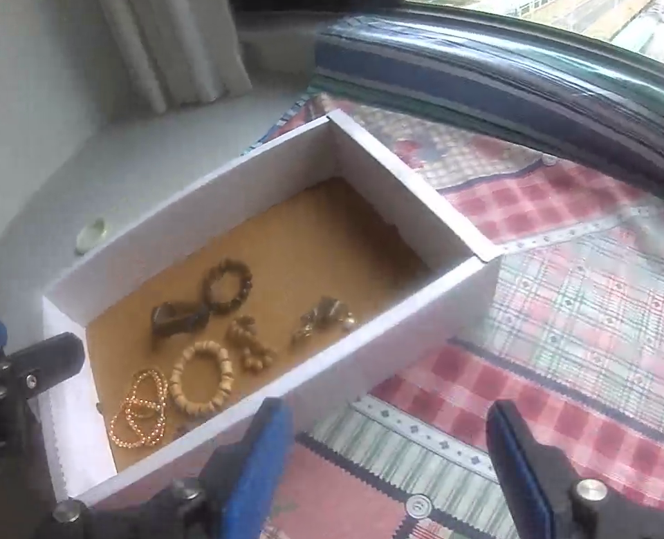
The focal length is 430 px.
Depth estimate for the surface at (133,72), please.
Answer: roughly 80.9 centimetres
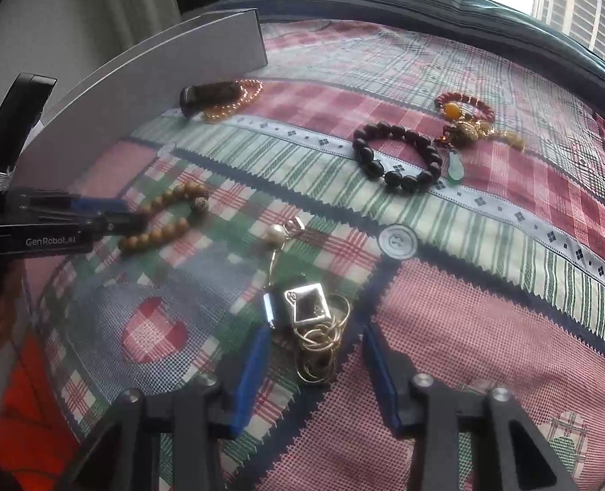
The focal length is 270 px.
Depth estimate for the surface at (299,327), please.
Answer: roughly 11.9 centimetres
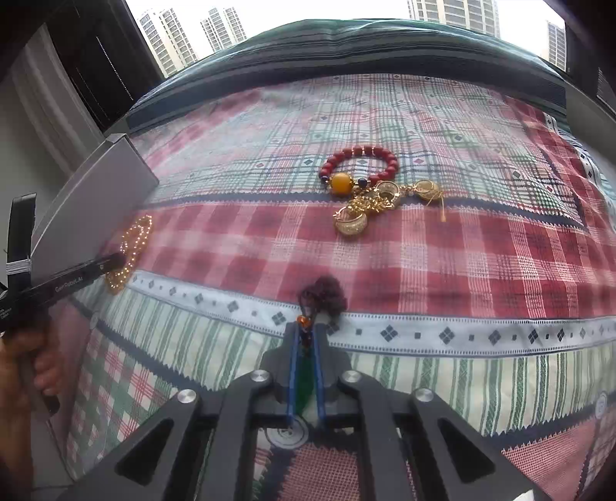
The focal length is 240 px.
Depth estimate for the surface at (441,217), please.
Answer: roughly 14.4 centimetres
